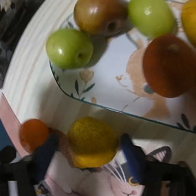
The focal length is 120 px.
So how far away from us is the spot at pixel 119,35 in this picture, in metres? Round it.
roughly 0.14 metres
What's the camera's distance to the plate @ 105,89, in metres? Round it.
roughly 0.14 metres
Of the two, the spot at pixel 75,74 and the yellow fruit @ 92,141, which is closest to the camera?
the yellow fruit @ 92,141
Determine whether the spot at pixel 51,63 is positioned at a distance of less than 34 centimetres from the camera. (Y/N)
Y
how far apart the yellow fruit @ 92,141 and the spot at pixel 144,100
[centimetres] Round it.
roughly 7 centimetres
